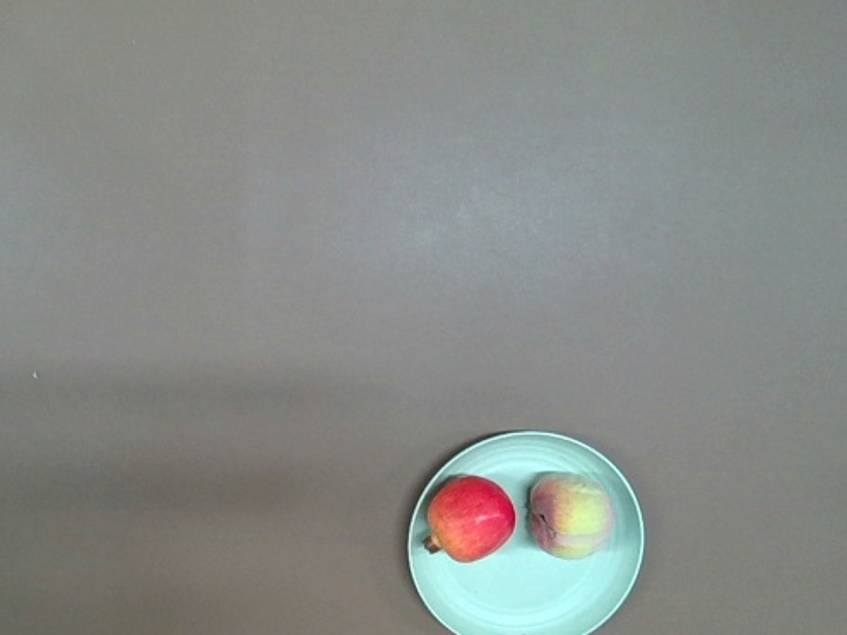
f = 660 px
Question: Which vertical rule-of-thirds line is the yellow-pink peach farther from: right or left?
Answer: Left

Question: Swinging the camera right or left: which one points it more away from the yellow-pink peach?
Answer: Left

